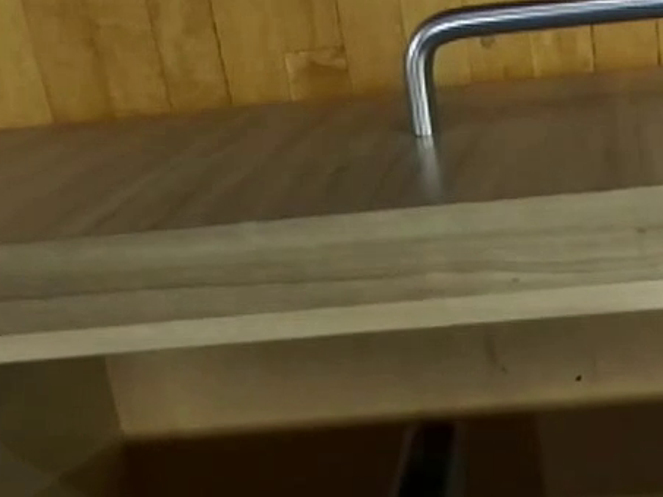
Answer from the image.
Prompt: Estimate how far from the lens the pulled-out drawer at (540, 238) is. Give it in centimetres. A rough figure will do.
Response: 22 centimetres or so.

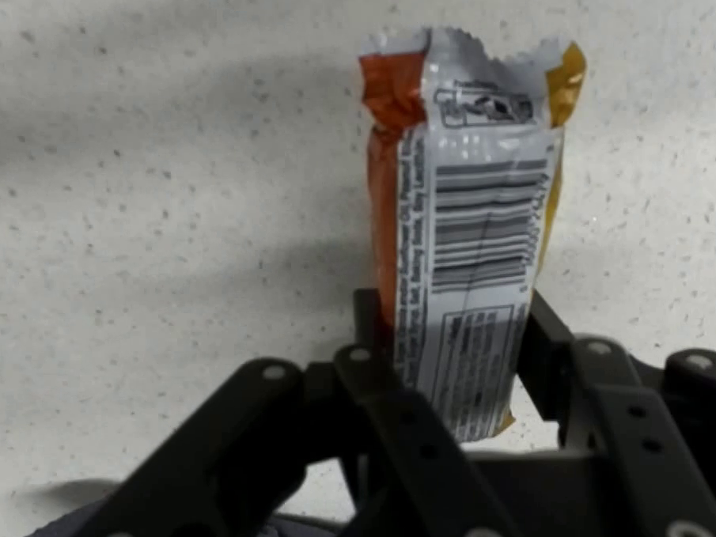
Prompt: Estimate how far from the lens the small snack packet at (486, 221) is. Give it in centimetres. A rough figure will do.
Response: 13 centimetres or so.

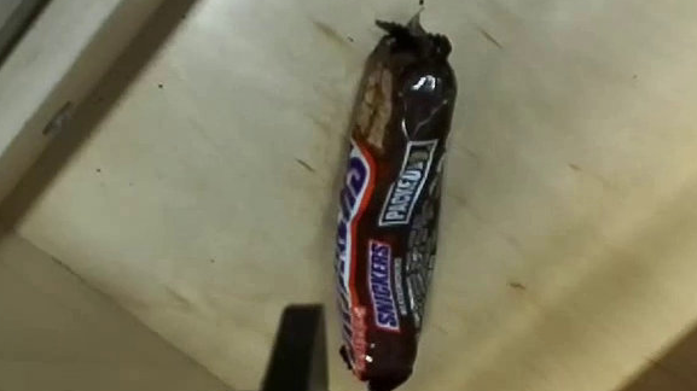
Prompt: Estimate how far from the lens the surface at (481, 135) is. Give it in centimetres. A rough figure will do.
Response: 30 centimetres or so.

